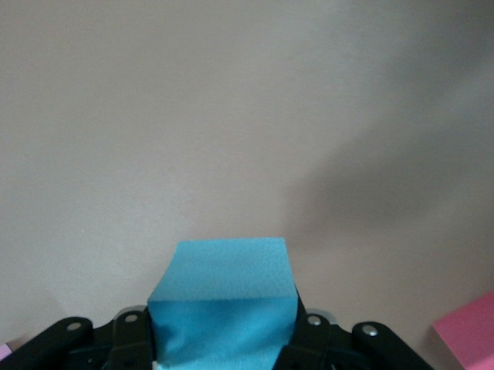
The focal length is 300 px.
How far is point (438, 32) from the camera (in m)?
0.240
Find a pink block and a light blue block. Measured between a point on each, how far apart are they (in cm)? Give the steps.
Pink block: pixel (467, 329), depth ~ 24.3 cm
Light blue block: pixel (221, 304), depth ~ 11.0 cm
Difference in the image plane ~ 20.2 cm
Depth difference = 24.3 - 11.0 = 13.3 cm
Total distance = sqrt(difference in the image plane**2 + depth difference**2) = sqrt(20.2**2 + 13.3**2) = 24.2 cm
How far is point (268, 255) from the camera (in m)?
0.144
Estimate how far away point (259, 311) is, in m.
0.111
